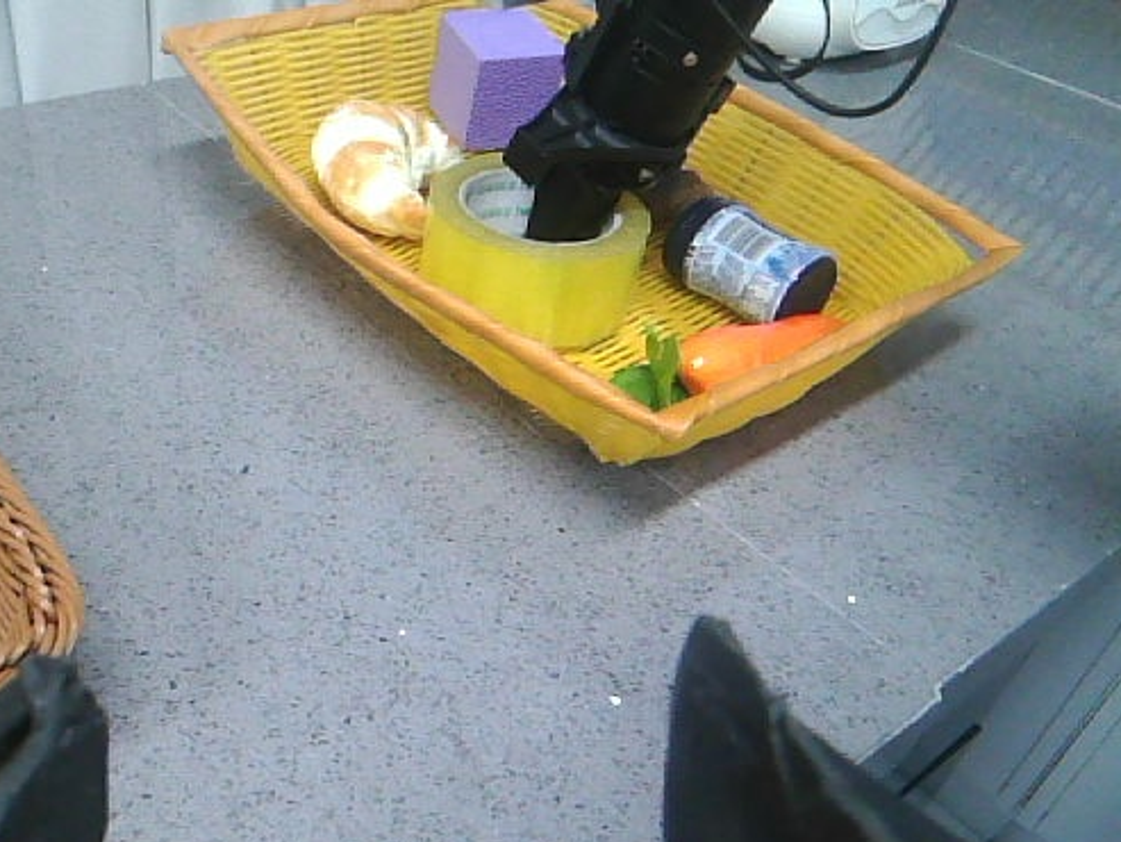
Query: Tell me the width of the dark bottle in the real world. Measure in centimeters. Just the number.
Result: 4.5
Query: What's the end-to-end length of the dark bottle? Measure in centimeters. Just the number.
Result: 8.9
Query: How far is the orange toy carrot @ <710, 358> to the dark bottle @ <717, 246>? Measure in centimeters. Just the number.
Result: 11.0
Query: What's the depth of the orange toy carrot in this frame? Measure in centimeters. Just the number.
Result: 48.7
